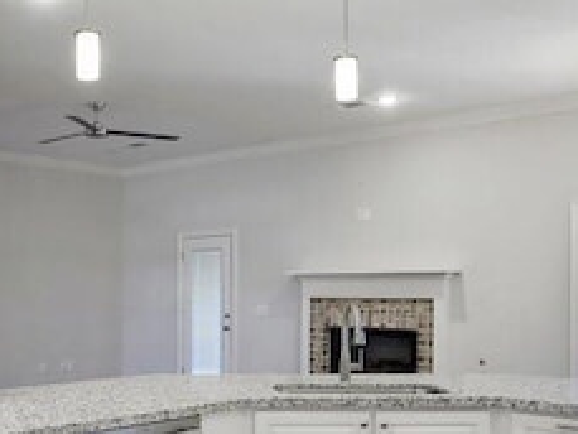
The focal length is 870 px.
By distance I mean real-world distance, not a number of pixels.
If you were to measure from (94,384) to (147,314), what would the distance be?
20.6ft

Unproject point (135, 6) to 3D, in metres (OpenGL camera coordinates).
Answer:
(-0.85, 1.14, -4.81)

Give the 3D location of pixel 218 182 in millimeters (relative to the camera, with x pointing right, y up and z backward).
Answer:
(-785, 355, -9441)

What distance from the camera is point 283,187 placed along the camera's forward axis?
8958 mm

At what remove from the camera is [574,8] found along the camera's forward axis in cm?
522

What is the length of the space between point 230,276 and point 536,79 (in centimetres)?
375

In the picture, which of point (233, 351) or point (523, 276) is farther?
point (233, 351)

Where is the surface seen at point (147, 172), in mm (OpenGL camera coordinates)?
(-1641, 503, -9959)

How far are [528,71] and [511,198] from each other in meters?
1.37

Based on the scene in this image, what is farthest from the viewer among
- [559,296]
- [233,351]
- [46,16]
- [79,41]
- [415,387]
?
[233,351]

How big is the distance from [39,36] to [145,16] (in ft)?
2.46

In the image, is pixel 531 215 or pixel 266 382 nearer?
pixel 266 382

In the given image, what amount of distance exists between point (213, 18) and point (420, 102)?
2.76 m

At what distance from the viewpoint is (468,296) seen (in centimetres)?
774

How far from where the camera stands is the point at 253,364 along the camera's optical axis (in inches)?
355

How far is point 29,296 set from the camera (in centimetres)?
898

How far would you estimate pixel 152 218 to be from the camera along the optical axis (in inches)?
390

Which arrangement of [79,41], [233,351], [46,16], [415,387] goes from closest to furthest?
1. [79,41]
2. [415,387]
3. [46,16]
4. [233,351]

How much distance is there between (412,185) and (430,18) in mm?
3004

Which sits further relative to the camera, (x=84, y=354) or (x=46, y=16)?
(x=84, y=354)

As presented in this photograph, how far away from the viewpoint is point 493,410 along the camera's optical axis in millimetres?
3452

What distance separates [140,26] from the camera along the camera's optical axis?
5144 mm

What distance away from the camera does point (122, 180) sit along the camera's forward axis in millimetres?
10170
